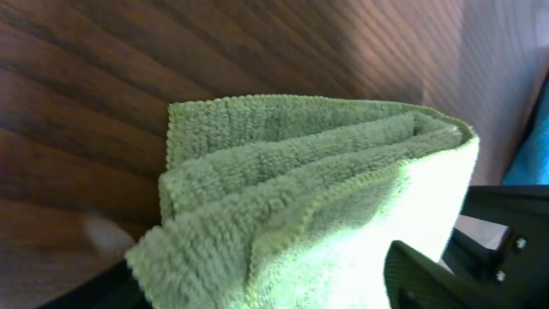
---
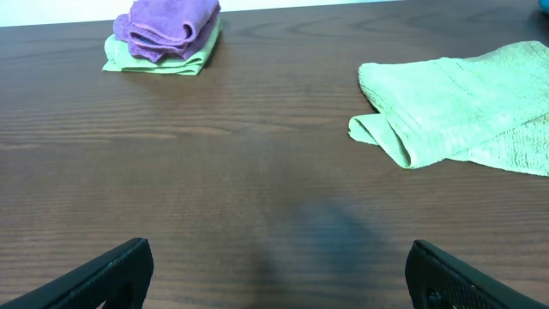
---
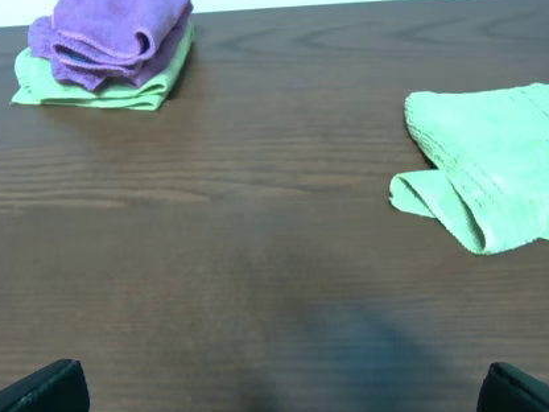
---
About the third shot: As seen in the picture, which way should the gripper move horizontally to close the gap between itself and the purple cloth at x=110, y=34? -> left
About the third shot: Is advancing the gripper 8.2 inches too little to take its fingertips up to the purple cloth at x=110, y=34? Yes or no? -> yes
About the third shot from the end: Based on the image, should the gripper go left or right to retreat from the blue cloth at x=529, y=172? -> left
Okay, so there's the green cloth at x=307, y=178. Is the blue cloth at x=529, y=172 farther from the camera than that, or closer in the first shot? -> farther
